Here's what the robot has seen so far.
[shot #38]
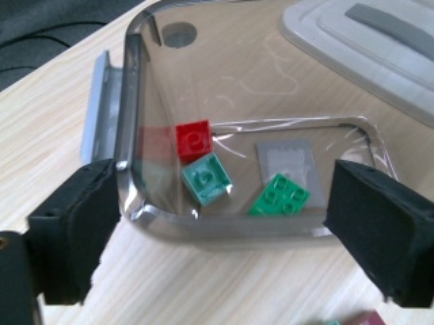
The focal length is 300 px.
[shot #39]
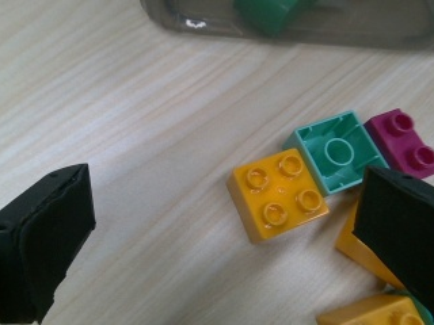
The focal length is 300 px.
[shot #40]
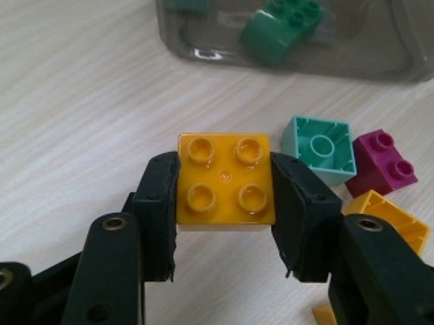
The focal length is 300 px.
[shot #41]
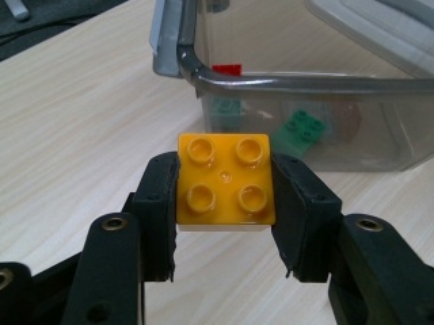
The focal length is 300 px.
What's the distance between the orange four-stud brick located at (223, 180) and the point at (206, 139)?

Around 0.016m.

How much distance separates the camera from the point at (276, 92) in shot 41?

It's 0.161m away.

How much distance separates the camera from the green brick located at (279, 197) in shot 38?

It's 0.243m away.

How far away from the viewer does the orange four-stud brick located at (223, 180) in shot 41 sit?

Its depth is about 0.104m.

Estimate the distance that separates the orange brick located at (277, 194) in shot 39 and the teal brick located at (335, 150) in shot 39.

Close to 0.036m.

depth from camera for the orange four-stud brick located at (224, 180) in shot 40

It's 0.104m away.

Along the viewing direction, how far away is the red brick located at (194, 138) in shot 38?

Close to 0.271m.

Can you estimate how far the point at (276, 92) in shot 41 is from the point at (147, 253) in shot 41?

Roughly 0.116m.

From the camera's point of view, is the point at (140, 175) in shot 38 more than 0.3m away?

No

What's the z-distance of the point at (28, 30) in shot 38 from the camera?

Looks like 1.289m.

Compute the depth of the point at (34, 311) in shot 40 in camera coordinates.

The camera is 0.057m from the point at (34, 311) in shot 40.

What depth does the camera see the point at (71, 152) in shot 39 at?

Estimated at 0.140m.

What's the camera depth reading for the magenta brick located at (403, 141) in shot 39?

Somewhere near 0.130m.

